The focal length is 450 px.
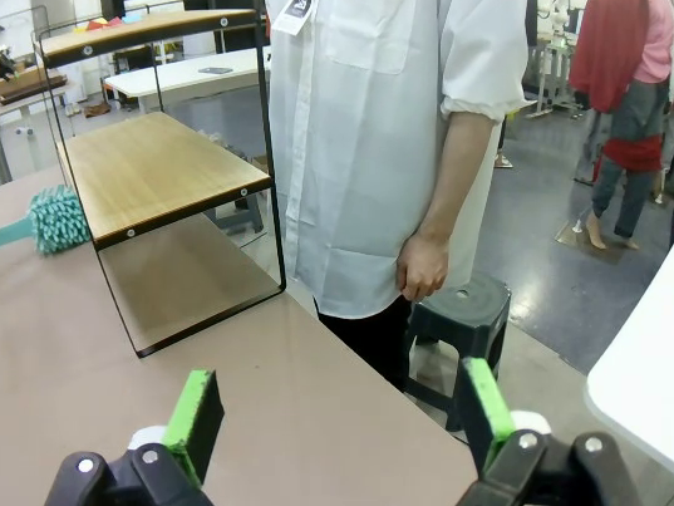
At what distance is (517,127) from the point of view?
141.19 inches

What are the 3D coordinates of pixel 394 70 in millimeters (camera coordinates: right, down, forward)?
(80, -246, 577)

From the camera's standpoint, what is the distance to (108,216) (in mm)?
430

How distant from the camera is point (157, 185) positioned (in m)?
0.492

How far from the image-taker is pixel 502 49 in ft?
1.648

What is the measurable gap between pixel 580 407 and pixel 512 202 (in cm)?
143.9

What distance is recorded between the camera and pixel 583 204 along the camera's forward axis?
243.3 centimetres

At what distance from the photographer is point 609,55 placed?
162.8cm

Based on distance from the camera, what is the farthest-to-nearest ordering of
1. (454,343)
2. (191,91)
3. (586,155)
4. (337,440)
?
(586,155) > (191,91) > (454,343) > (337,440)

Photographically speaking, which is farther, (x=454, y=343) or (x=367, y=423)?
(x=454, y=343)

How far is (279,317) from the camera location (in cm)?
54.7

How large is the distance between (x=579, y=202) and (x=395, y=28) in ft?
7.717

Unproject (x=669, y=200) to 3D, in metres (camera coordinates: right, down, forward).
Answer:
(2.311, -0.353, 2.526)

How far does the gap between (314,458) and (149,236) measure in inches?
19.13

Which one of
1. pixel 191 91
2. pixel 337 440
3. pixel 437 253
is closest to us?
pixel 337 440

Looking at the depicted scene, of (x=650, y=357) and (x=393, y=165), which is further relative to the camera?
(x=393, y=165)

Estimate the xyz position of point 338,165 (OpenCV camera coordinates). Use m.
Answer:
(0.002, -0.131, 0.669)

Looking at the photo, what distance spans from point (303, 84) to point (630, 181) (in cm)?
191.3

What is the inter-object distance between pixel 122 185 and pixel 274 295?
0.783 ft

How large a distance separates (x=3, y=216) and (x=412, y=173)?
0.838 m

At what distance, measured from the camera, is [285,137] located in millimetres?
737

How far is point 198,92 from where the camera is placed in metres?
1.767

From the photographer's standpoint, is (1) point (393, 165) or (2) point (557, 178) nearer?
(1) point (393, 165)
